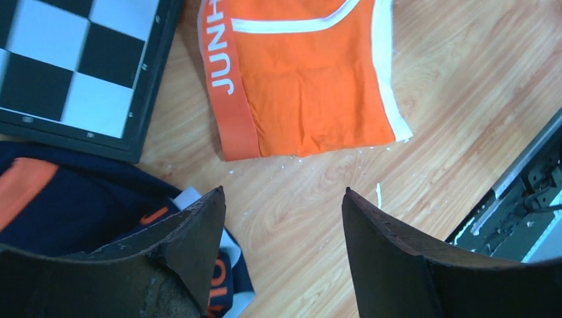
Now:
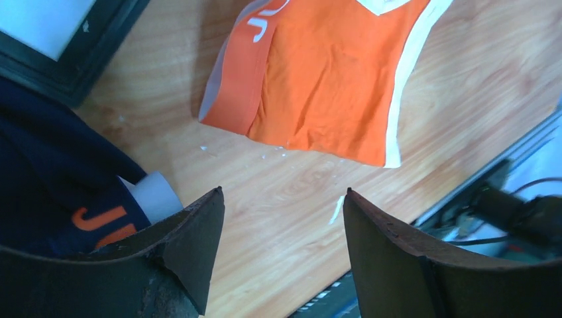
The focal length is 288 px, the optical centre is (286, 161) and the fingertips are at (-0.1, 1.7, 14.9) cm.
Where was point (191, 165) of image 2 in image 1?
[227, 187]
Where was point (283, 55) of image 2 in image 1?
[259, 92]
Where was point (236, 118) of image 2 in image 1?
[244, 146]
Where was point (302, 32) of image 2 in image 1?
[265, 70]
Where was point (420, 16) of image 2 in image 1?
[374, 10]
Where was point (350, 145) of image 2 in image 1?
[354, 134]
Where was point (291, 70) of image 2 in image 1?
[272, 99]
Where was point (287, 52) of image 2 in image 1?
[261, 89]
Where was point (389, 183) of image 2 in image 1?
[428, 159]
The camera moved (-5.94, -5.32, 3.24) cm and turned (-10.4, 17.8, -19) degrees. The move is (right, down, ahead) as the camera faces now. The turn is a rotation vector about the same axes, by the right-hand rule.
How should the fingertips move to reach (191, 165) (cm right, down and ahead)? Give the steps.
Same point in image 1: (227, 187)
Lens distortion: small
Corrected for the turn = (227, 187) rotated by (10.4, -17.8, 19) degrees = (128, 95)
Shift in y = 95 - 165 = -70 px
Pixels from centre = 95 - 161 = -66 px
Depth = (focal length * move down - pixels from centre * move ahead) / shift = (288 * (-5.32) - (-66) * 3.24) / (-70) = (-1532.16 - (-213.84)) / (-70) = -1318.32 / (-70) = 18.8 cm
Right of the camera = (x - centre x) * depth / focal length = (191 - 286) * 18.8 / 288 = -6.2 cm
Down from the camera = (y - centre y) * depth / focal length = (165 - 161) * 18.8 / 288 = 0.3 cm
From the fingertips = (right, down, depth) - fingertips = (-6.2, 0.3, 18.8) - (-0.1, 1.7, 14.9) = (-6.1, -1.4, 3.9) cm
Would closing now pinch that exact spot? no
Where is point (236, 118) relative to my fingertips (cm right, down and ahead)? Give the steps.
Same point in image 1: (244, 146)
Lens distortion: small
Corrected for the turn = (244, 146) rotated by (10.4, -17.8, 19) degrees = (161, 58)
Shift in x = 161 - 236 = -75 px
Pixels from centre = 161 - 286 = -125 px
Depth = (focal length * move right - pixels from centre * move ahead) / shift = (288 * (-5.94) - (-125) * 3.24) / (-75) = (-1710.72 - (-405)) / (-75) = -1305.72 / (-75) = 17.4 cm
Right of the camera = (x - centre x) * depth / focal length = (236 - 286) * 17.4 / 288 = -3.0 cm
Down from the camera = (y - centre y) * depth / focal length = (118 - 161) * 17.4 / 288 = -2.6 cm
From the fingertips = (right, down, depth) - fingertips = (-3.0, -2.6, 17.4) - (-0.1, 1.7, 14.9) = (-2.9, -4.3, 2.5) cm
Would closing now pinch that exact spot? no
